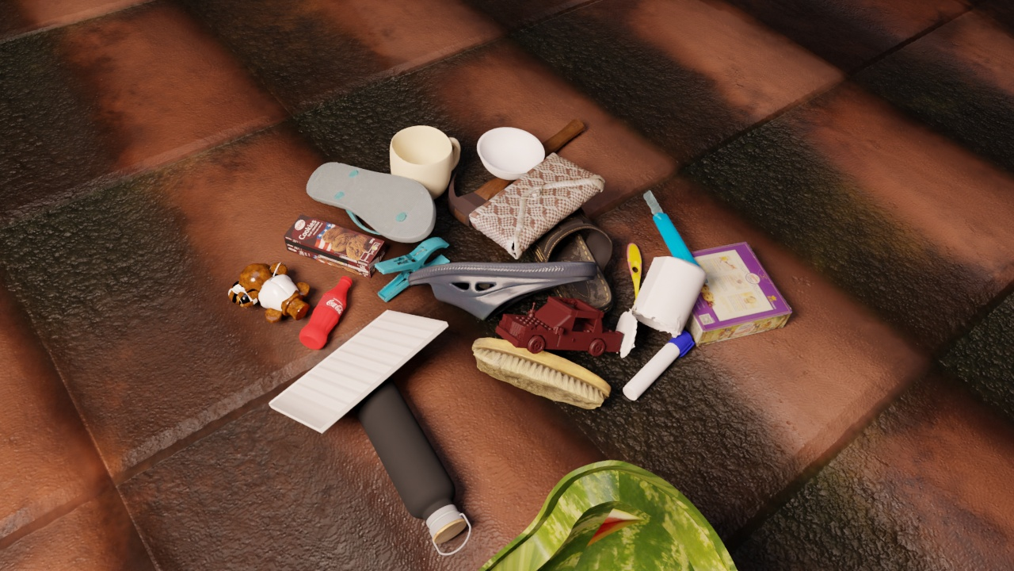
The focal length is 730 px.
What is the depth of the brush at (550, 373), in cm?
96.4
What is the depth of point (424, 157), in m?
1.124
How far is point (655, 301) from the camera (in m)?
0.975
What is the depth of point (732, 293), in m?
1.064
